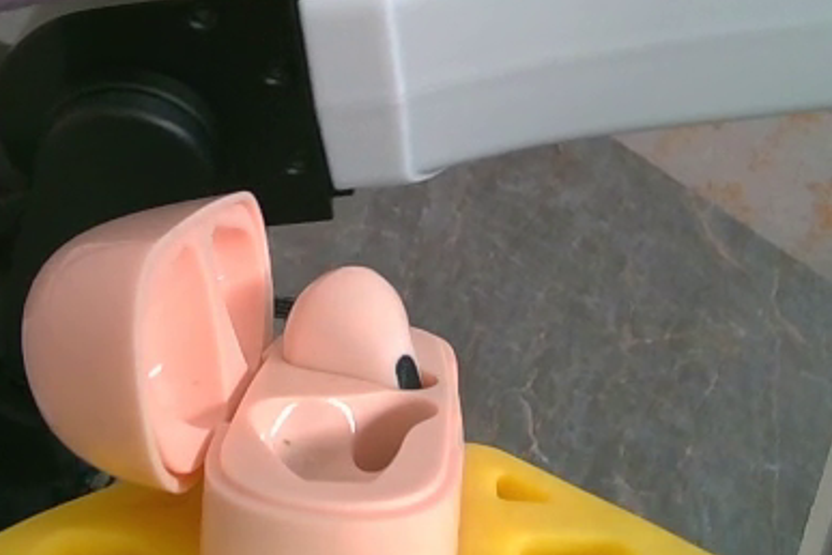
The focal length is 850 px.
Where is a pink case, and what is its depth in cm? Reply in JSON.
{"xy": [158, 375], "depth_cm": 6.6}
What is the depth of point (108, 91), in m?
0.156
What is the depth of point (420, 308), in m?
0.510
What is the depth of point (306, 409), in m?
0.074
